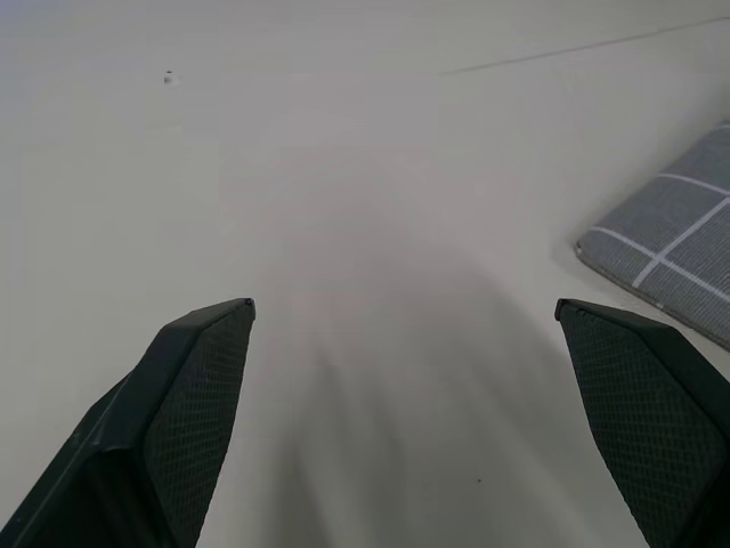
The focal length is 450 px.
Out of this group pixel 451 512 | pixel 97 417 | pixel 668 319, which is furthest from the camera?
pixel 668 319

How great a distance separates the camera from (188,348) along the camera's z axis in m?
0.07

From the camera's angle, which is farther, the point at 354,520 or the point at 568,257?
the point at 568,257

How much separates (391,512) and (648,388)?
0.07 m

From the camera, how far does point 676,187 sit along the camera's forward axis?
173mm

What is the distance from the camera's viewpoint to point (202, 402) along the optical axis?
7.4cm

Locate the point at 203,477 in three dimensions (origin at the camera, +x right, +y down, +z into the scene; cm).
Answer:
(-2.6, 3.3, 7.4)

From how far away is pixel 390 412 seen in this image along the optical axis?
0.13 meters

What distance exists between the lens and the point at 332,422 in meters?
0.13

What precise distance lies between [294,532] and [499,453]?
0.06 m

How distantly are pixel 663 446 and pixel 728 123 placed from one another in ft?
0.65

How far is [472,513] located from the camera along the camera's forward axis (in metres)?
0.11

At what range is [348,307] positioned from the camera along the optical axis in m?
0.16

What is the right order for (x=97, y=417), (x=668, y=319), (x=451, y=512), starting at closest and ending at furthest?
(x=97, y=417)
(x=451, y=512)
(x=668, y=319)

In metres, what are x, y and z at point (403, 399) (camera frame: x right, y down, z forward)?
(0.012, 0.037, 0.136)

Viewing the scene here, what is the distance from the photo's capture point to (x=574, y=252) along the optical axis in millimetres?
173

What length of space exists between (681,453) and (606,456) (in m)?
0.02

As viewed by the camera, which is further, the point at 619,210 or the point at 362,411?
the point at 619,210

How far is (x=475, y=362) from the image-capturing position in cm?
14.1

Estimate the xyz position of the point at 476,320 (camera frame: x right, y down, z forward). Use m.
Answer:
(0.038, 0.015, 0.153)

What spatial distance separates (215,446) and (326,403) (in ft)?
0.20

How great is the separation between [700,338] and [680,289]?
0.054ft
